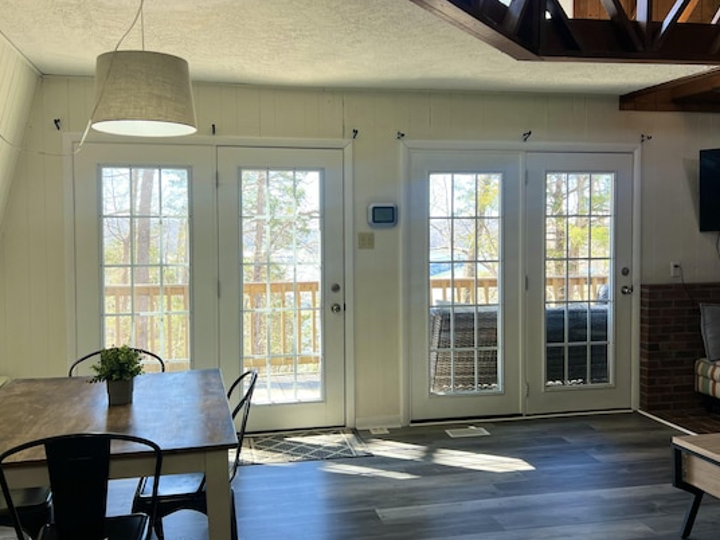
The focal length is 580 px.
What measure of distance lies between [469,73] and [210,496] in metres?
3.02

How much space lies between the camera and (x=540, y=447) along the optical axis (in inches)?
154

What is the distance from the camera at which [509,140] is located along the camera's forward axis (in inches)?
173

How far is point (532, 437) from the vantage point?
411 cm

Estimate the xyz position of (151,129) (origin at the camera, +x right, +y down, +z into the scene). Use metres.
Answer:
(-0.91, -0.61, 2.50)

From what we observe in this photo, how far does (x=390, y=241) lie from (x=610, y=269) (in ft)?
5.79

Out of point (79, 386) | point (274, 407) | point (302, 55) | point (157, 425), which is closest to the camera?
point (157, 425)

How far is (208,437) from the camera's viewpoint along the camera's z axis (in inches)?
77.5

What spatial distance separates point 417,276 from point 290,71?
66.2 inches

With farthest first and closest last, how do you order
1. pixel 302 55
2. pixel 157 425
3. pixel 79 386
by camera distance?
1. pixel 302 55
2. pixel 79 386
3. pixel 157 425

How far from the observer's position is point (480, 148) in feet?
14.2

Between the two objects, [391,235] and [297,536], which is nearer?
[297,536]

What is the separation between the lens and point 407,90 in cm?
422

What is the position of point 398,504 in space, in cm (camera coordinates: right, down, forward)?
(20, 122, 308)

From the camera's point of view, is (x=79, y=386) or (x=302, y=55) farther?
(x=302, y=55)

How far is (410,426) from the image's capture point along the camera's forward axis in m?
4.32

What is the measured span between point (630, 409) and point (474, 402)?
4.24 feet

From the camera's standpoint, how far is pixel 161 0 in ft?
8.37

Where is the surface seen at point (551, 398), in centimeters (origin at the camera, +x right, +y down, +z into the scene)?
(146, 98, 457)

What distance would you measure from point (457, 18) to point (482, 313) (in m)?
2.46

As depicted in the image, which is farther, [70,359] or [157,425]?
[70,359]

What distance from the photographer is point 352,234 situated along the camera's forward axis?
419 centimetres

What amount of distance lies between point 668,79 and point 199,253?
3.39 meters
